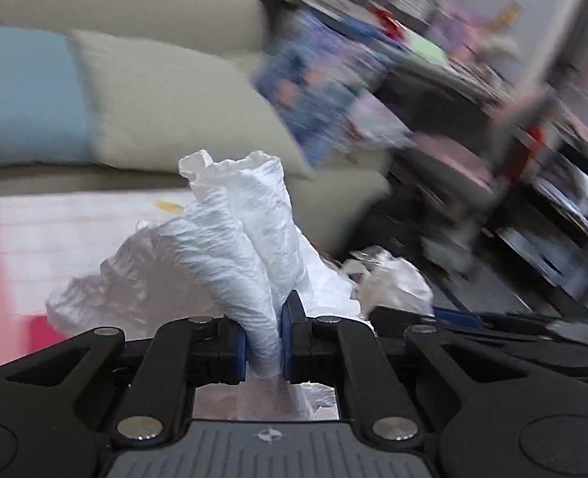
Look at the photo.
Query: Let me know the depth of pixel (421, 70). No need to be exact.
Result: approximately 1.29 m
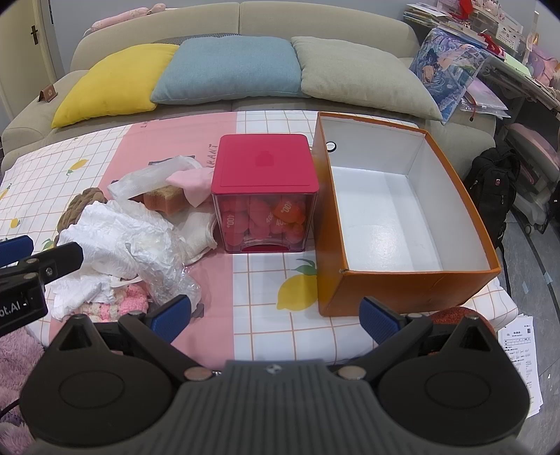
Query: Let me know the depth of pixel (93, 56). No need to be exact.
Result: approximately 0.89 m
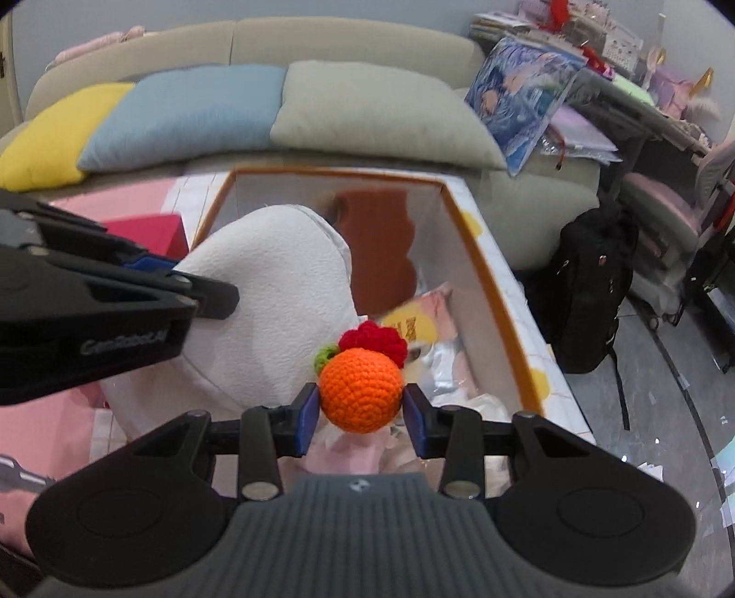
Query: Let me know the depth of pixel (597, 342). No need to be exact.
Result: approximately 0.75 m
